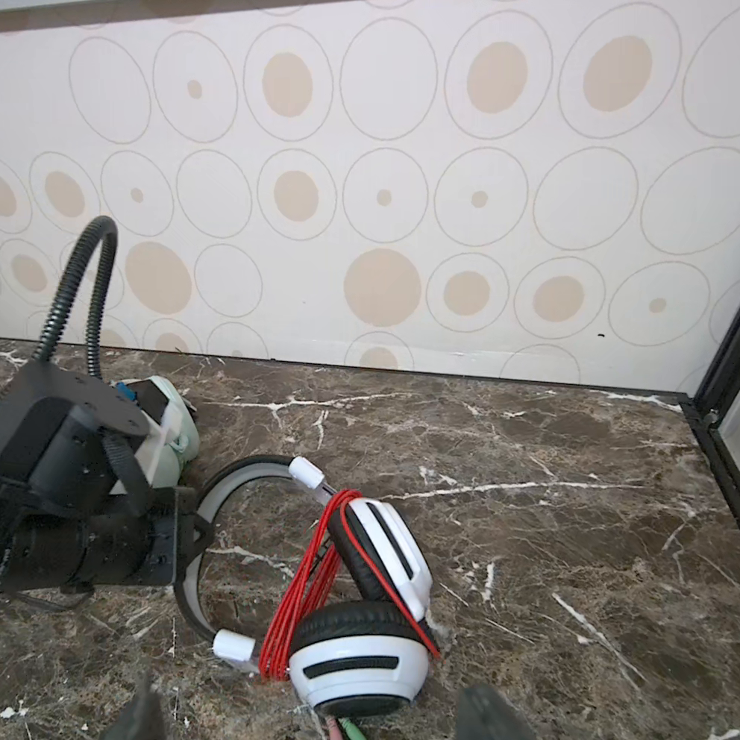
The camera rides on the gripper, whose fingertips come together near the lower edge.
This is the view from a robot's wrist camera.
Along the line the hand is pointing, how far ahead of the fingertips does the white-and-black over-ear headphones lie, in cm? Roughly is fine. Leave out the unit. -> 16
Find the left/right offset of the white-and-black over-ear headphones relative to the tips of the gripper. (in cm) Roughly is fine. Leave out the unit. Count right as positive. -> 3
